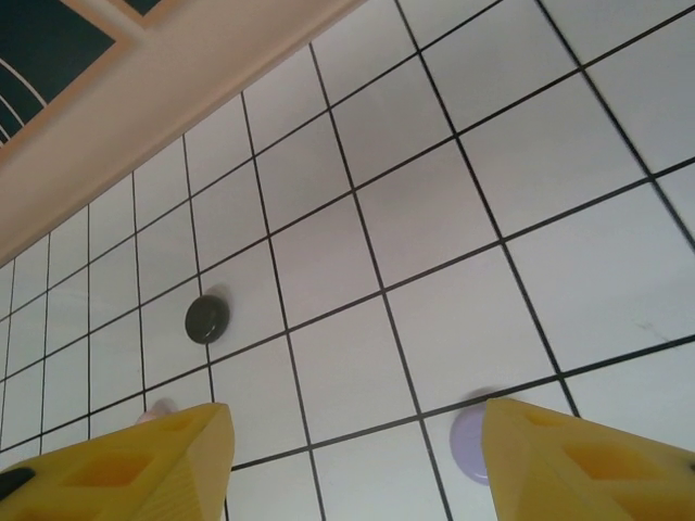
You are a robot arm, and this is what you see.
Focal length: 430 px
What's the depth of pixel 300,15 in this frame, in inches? It's 18 inches away.
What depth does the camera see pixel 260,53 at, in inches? Somewhere near 20 inches.
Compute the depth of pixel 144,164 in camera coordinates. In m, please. It's roughly 0.57 meters from the lens.
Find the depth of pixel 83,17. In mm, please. Maybe 424 millimeters.
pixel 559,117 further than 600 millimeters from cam no
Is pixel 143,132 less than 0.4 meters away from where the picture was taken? no
